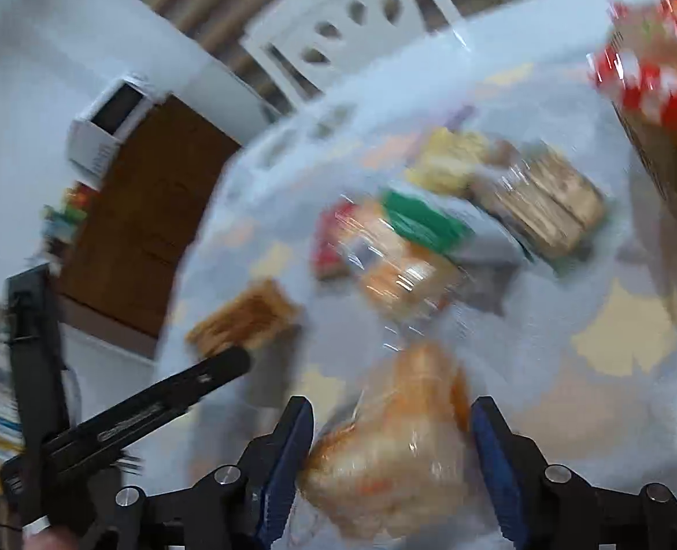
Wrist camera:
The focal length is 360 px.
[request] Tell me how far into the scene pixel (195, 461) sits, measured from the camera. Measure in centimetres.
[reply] 30.2 centimetres
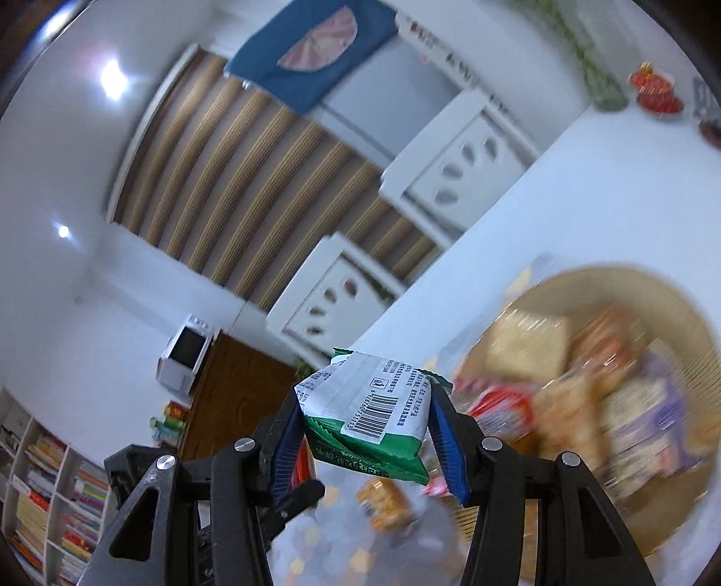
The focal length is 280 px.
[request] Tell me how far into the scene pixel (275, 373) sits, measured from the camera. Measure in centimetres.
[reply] 184.7 centimetres
